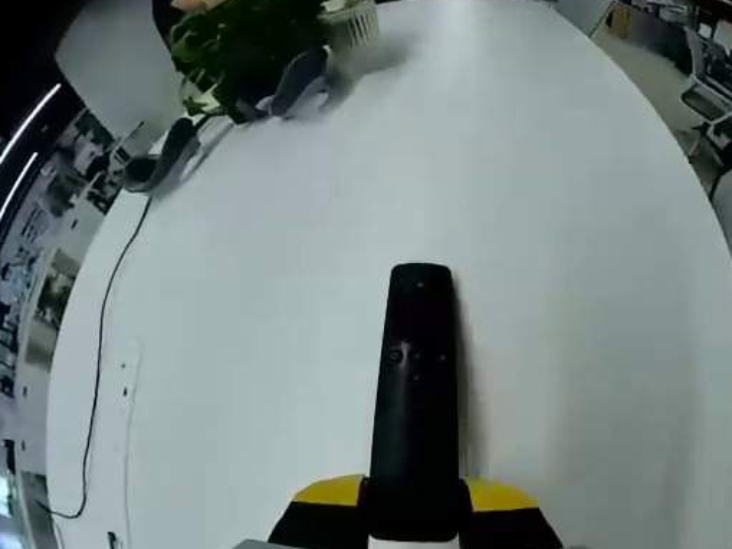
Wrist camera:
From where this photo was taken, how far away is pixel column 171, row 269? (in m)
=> 0.305
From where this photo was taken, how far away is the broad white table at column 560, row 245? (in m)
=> 0.177
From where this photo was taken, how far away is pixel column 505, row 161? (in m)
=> 0.229
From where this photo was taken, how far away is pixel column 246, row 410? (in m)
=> 0.189
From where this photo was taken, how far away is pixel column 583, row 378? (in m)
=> 0.132
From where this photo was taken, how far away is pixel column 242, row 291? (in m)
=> 0.243
